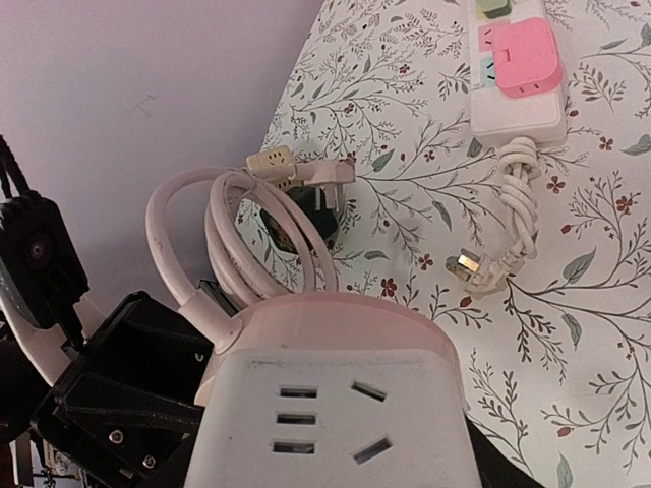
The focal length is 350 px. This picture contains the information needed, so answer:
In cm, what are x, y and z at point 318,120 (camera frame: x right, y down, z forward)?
(-1.1, -17.1, 46.8)

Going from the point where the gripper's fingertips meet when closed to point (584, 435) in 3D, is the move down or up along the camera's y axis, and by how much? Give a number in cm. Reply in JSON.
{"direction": "down", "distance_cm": 8.2}

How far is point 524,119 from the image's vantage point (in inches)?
8.79

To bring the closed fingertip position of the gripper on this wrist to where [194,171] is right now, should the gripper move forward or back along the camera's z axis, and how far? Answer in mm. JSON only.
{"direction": "forward", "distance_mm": 36}

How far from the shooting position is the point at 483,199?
27.2 centimetres

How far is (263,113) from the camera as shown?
61.1 cm

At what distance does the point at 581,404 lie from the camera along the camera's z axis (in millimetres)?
178

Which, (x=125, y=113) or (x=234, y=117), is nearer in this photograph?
(x=125, y=113)

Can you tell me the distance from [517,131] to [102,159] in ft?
1.850

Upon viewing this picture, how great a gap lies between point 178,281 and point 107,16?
55.0 centimetres

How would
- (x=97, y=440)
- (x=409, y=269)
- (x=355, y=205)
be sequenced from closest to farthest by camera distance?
(x=97, y=440) → (x=409, y=269) → (x=355, y=205)

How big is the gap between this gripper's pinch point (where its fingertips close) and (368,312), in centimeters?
3.5

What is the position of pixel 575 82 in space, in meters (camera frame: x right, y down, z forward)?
(0.208, -0.134, 0.218)

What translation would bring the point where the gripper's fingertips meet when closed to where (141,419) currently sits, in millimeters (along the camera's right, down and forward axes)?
(-69, 12, 11)

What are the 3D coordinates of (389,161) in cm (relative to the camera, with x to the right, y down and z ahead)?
(6.6, -8.6, 35.8)

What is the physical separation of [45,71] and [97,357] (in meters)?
0.503

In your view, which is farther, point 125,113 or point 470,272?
point 125,113

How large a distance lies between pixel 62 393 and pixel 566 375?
297 mm

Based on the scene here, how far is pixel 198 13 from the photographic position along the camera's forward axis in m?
0.474

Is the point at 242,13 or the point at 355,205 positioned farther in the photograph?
the point at 242,13

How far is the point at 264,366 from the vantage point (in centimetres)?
7.1

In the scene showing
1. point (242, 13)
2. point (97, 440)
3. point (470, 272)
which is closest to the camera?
point (97, 440)

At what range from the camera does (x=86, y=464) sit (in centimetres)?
10.9

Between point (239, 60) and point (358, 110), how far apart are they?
0.287m

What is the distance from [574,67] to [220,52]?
1.744ft

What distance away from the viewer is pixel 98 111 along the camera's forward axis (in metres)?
0.438

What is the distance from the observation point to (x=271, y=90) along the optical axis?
604 millimetres
